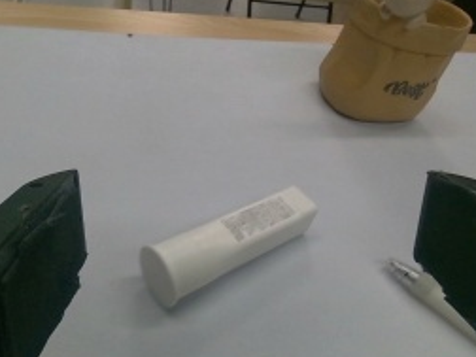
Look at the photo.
Keeping the white tube where it is, which way must the tan cup be moved to reach it, right or left?
Answer: Left.
Which way does the white tube need to move relative to the camera to reach the tan cup, farther or closer?
Answer: Farther.
In the camera image, is the tan cup up or down from the white tube?
Answer: Up.
